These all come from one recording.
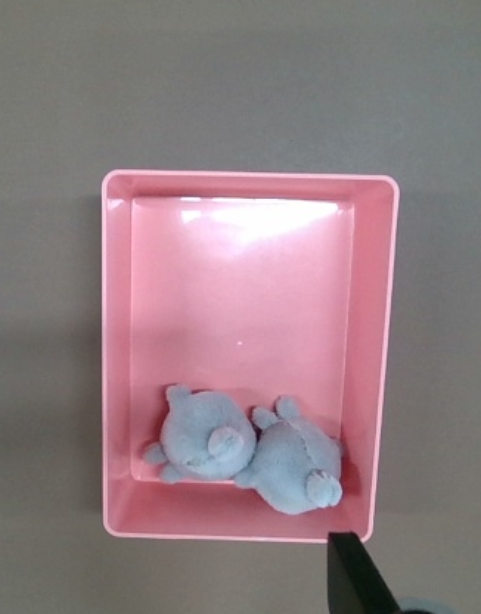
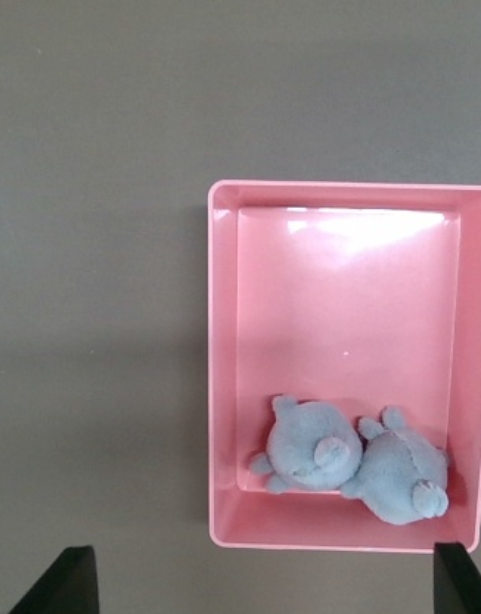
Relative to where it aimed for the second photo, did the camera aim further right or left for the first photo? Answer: Right
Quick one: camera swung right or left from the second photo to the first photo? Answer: Right
